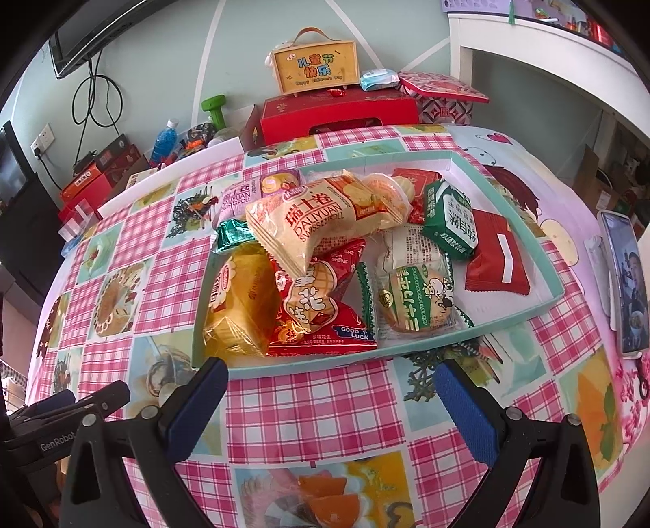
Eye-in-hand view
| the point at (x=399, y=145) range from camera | 32.3 cm |
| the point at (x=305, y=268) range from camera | 13.6 cm |
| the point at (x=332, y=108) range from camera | 41.1 cm |
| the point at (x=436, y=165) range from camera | 28.0 cm |
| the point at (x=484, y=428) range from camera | 6.0 cm |
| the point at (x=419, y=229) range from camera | 20.2 cm |
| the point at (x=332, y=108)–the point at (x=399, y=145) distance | 19.8 cm |
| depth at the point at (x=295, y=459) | 13.6 cm |
